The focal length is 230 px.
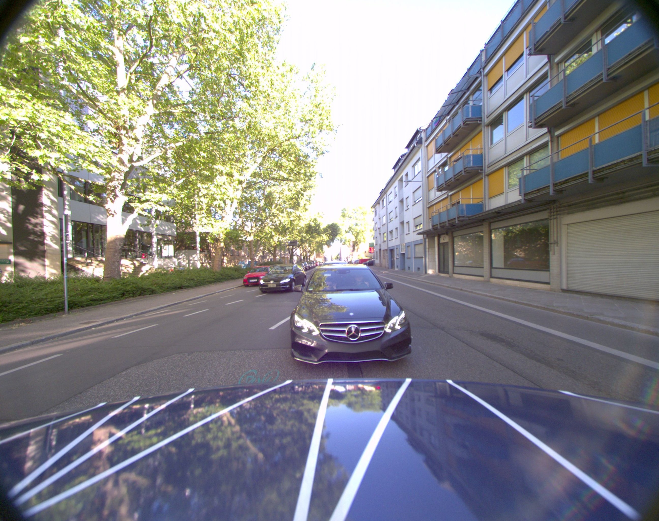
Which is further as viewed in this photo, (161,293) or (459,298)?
(161,293)

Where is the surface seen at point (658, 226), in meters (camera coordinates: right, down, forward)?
(8.80, -0.98, 6.21)

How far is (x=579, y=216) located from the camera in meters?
8.19

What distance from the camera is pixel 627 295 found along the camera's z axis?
691 cm

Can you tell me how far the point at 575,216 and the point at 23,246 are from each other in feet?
84.6

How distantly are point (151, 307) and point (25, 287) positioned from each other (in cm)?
345

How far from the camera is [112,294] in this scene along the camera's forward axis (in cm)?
926

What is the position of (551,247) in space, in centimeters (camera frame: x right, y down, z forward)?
(866, -59, 909)

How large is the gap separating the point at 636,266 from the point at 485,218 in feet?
19.4

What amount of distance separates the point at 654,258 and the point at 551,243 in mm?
2821

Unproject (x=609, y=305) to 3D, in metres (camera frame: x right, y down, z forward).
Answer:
(8.48, 1.30, 7.03)

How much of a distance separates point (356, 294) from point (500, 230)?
11.5 metres

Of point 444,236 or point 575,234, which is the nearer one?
point 575,234

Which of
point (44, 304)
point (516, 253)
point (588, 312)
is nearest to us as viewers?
point (588, 312)

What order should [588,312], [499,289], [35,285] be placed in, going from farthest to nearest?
[499,289]
[35,285]
[588,312]

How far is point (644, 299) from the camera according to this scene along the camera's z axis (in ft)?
21.4

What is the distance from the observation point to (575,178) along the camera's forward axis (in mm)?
6900

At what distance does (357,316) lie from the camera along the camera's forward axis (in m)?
3.42

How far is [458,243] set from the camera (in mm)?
16756

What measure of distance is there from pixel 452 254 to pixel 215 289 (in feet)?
54.5

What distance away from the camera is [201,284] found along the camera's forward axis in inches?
599

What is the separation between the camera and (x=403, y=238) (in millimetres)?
28548
